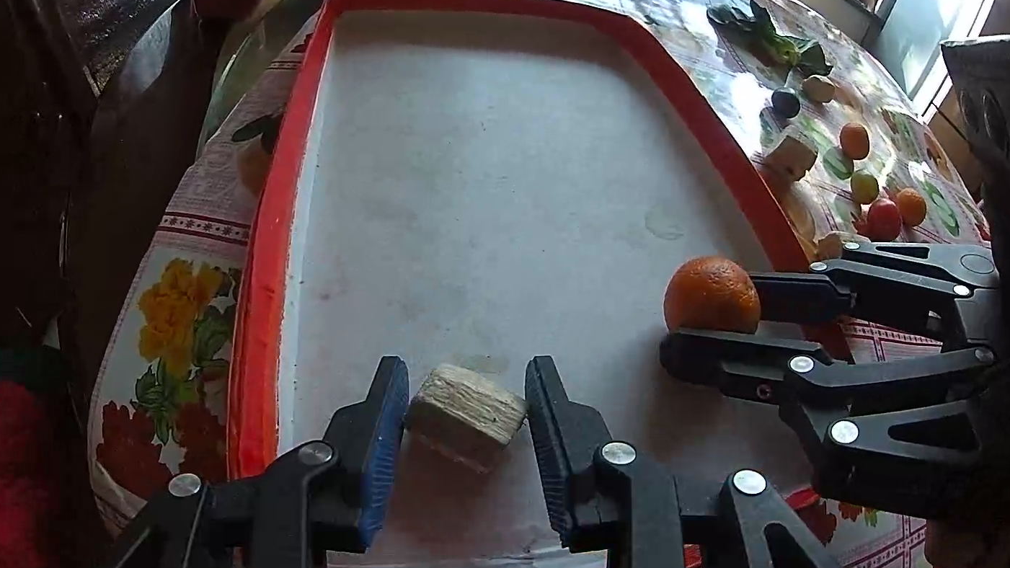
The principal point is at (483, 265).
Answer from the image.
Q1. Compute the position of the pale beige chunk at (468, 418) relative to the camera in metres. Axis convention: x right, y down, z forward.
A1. (0.001, 0.040, 0.103)

